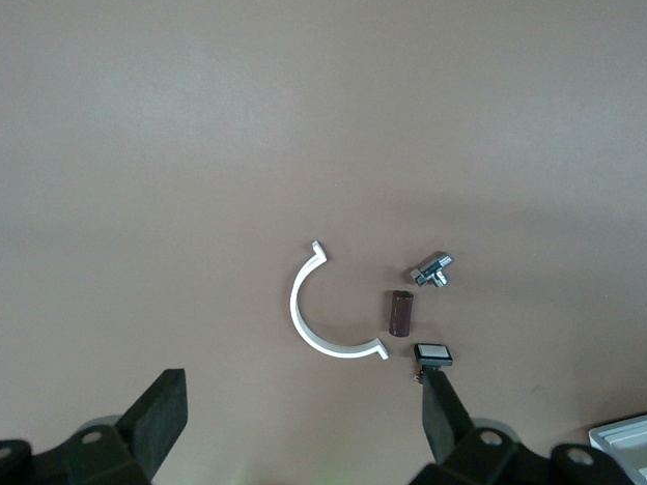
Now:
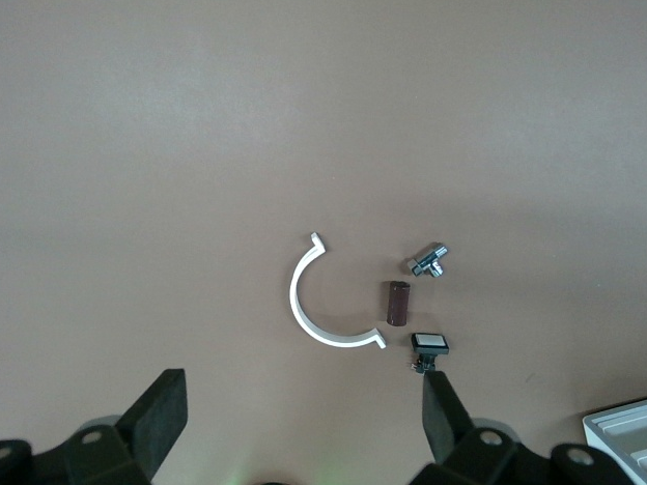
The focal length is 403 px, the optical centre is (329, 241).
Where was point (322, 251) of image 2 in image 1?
[324, 260]
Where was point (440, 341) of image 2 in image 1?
[443, 352]
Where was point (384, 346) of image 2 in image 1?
[386, 357]
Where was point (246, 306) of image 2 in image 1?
[245, 315]
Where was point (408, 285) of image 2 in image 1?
[411, 295]
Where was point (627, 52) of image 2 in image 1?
[638, 57]
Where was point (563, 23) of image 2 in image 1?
[572, 28]
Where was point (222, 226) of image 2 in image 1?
[221, 234]
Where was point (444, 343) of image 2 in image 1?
[447, 354]
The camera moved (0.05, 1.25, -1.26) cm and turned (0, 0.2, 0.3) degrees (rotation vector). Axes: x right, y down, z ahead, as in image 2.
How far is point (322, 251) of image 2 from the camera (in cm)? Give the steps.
Match in image 1: (324, 260)
Lens distortion: small
Corrected for the turn = (324, 260) rotated by (0, -0.2, -0.3) degrees = (323, 260)
Shift in y = 260 − 251 = 9 px, too small to triangulate
Depth ≈ 57.4 cm
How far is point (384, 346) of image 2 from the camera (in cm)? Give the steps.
Match in image 1: (386, 357)
Lens distortion: small
Corrected for the turn = (386, 357) rotated by (0, -0.2, -0.3) degrees = (385, 357)
Shift in y = 357 − 346 = 11 px
Pixels from centre = 357 − 241 = 116 px
Depth = (focal length × move down − pixels from centre × move ahead) / shift = (403 × 1.25 − 116 × (-1.26)) / 11 = (503.75 − (-146.16)) / 11 = 649.91 / 11 = 59.1 cm
